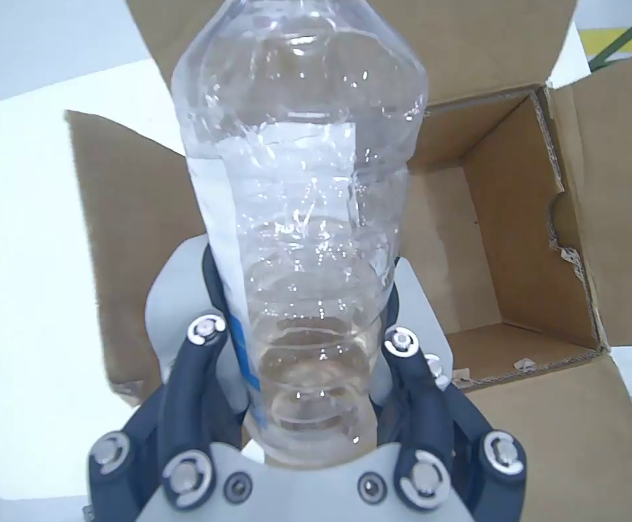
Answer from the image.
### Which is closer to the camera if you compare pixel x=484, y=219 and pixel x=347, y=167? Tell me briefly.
Out of pixel x=484, y=219 and pixel x=347, y=167, closest to the camera is pixel x=347, y=167.

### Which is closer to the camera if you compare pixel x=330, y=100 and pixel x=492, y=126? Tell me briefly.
Out of pixel x=330, y=100 and pixel x=492, y=126, closest to the camera is pixel x=330, y=100.

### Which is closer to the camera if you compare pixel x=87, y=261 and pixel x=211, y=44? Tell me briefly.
Out of pixel x=87, y=261 and pixel x=211, y=44, closest to the camera is pixel x=211, y=44.

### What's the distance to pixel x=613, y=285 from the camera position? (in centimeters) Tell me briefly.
Seen from the camera, pixel x=613, y=285 lies at a depth of 23.7 cm.

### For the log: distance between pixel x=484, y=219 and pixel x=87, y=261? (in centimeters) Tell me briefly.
As the crow flies, pixel x=484, y=219 to pixel x=87, y=261 is 52.9 cm.

